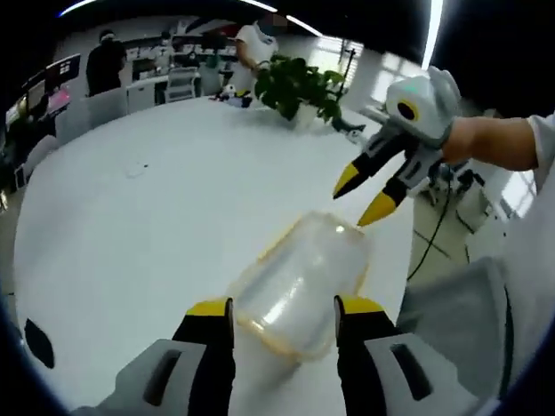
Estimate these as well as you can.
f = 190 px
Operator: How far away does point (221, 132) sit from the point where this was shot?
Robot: It's roughly 56.0 centimeters from the lens.
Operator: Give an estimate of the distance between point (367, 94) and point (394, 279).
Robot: About 525.5 centimeters.
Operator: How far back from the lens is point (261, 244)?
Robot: The camera is 28.5 centimeters from point (261, 244).
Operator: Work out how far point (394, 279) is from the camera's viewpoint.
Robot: 27.6 centimeters from the camera.
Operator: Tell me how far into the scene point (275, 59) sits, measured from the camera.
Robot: I'd say 58.4 centimeters.
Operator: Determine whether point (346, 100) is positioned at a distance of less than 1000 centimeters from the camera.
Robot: Yes
